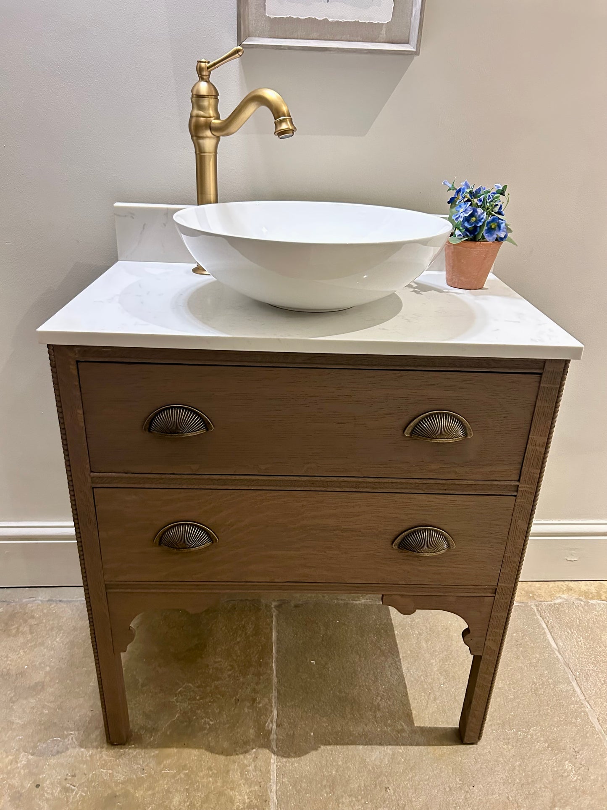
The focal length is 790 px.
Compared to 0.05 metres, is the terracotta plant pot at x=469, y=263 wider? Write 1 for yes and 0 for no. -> 1
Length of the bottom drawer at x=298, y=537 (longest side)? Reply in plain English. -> It's about 0.63 metres long.
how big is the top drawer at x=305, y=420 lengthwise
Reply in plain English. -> Probably 0.65 metres.
